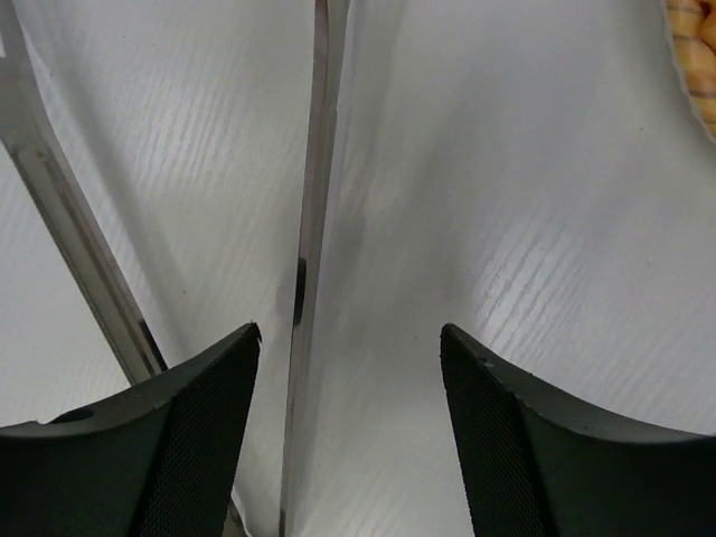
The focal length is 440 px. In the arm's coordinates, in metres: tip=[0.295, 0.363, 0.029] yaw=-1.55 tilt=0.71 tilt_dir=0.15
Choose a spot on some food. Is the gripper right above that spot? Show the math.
Food: at (691, 17)
Where the gripper would land: (351, 320)
Error right in the image ≈ 0.090 m
Error up in the image ≈ 0.091 m
Image right, in the arm's axes = (cos(yaw), sin(yaw)) = (cos(-1.55), sin(-1.55)) = (0.021, -1.000)
Image up, in the arm's axes = (-sin(yaw), cos(yaw)) = (1.000, 0.021)
Move = error right × image right + error up × image up = 0.090 × (0.021, -1.000) + 0.091 × (1.000, 0.021) = (0.093, -0.088) m
Target = tip + move = (0.295, 0.363) + (0.093, -0.088) = (0.388, 0.275) m
Length of the move = √(0.093² + (-0.088)²) = 0.128 m
Lined up (within 0.02 m)? 0.128 ≥ 0.02, so no
